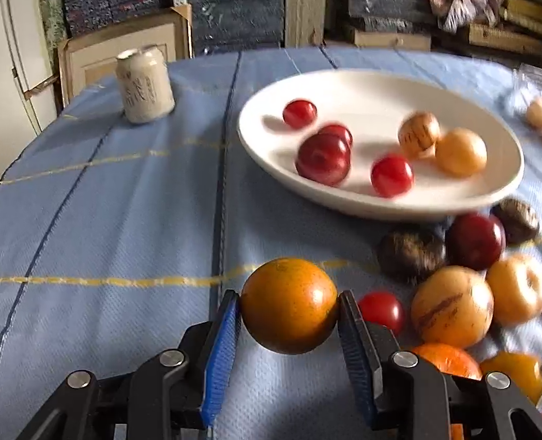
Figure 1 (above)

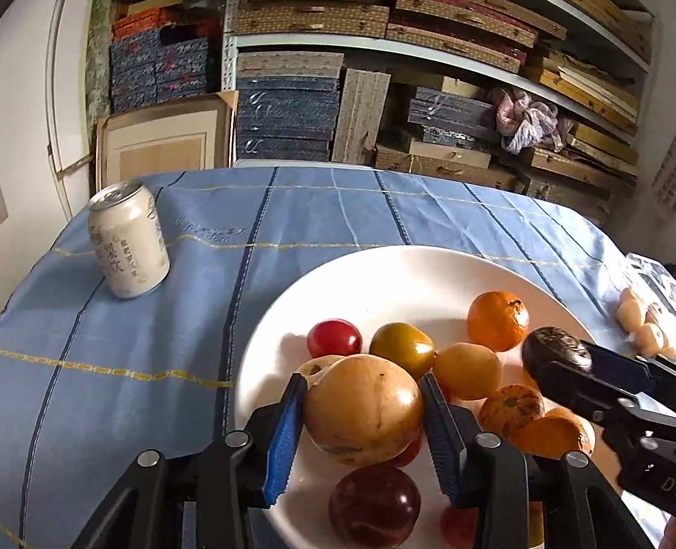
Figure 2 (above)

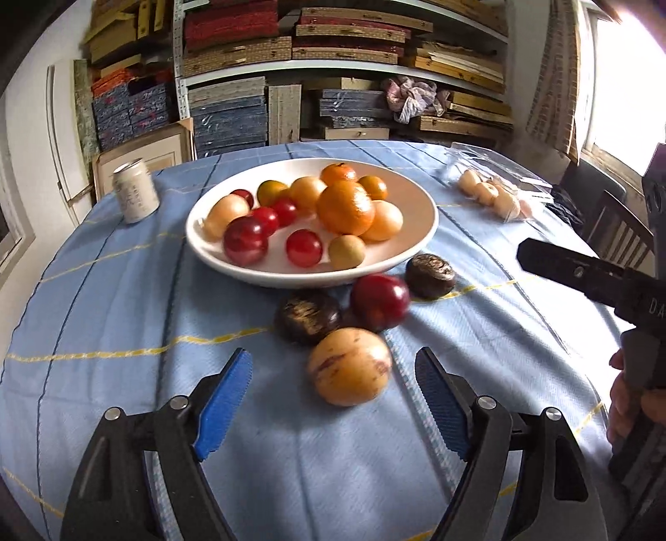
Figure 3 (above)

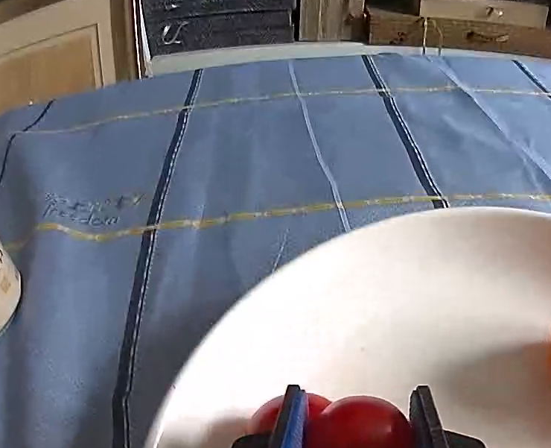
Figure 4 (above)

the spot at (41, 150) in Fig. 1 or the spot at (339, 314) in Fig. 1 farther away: spot at (41, 150) in Fig. 1
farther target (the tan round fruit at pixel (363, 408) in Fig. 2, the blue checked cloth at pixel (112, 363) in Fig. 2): blue checked cloth
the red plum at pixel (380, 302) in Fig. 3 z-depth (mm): 153
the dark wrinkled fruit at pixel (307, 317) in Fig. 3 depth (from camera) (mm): 153
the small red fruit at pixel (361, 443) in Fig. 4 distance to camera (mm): 99
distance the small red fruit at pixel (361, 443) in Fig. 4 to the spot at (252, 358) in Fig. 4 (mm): 61
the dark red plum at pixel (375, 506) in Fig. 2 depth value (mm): 91
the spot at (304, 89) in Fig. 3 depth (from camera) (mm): 1072
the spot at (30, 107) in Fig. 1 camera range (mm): 1034
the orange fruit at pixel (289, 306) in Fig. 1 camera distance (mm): 107
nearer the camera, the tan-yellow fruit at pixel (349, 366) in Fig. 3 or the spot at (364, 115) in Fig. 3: tan-yellow fruit at pixel (349, 366) in Fig. 3
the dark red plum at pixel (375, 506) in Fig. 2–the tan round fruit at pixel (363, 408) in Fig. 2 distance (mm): 44
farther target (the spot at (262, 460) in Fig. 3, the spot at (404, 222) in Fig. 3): spot at (404, 222) in Fig. 3
